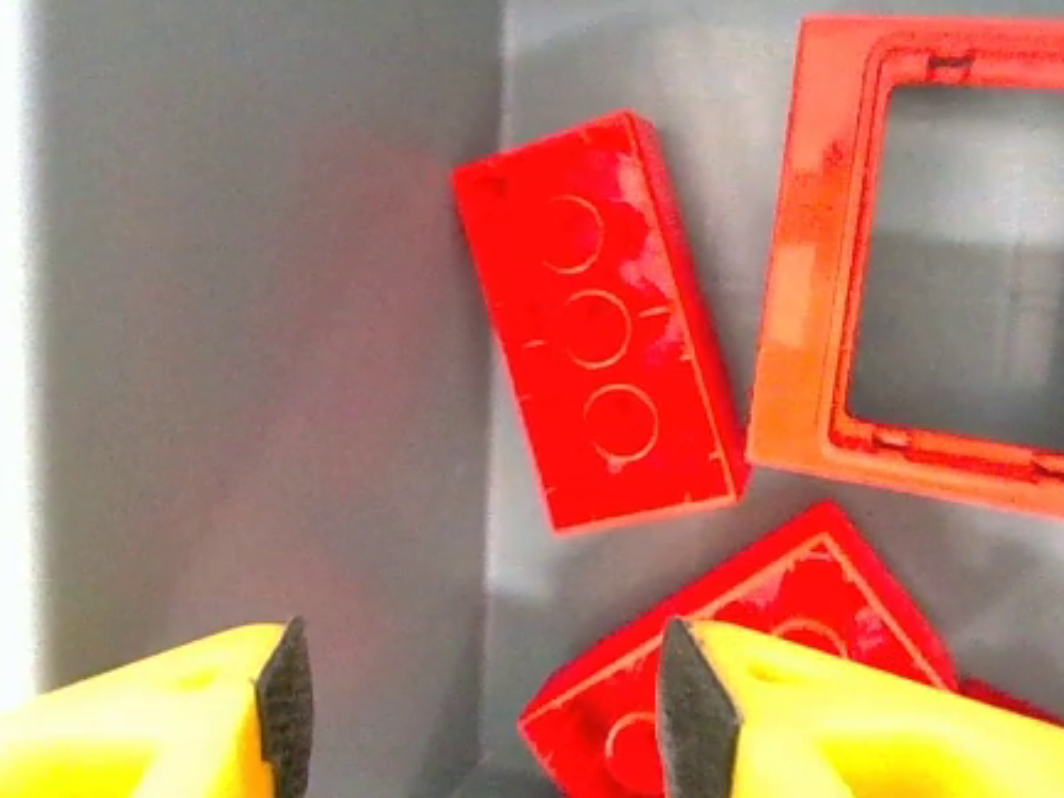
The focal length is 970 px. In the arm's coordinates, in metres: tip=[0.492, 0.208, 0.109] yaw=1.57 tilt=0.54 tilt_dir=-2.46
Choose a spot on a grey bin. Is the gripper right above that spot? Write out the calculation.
Grey bin: pixel (257, 84)
Spot straight below the gripper: (629, 508)
Offset right in the image ~ -0.030 m
Offset up in the image ~ 0.060 m
Image right, in the arm's axes = (cos(yaw), sin(yaw)) = (cos(1.57), sin(1.57)) = (0.001, 1.000)
Image up, in the arm's axes = (-sin(yaw), cos(yaw)) = (-1.000, 0.001)
Move = offset right * image right + offset up * image up = -0.030 * (0.001, 1.000) + 0.060 * (-1.000, 0.001) = (-0.060, -0.030) m
New position = tip + move = (0.492, 0.208) + (-0.060, -0.030) = (0.432, 0.178) m
Length of the move = sqrt((-0.060)**2 + (-0.030)**2) = 0.067 m
Lined up (within 0.02 m)? 0.067 >= 0.02, so no
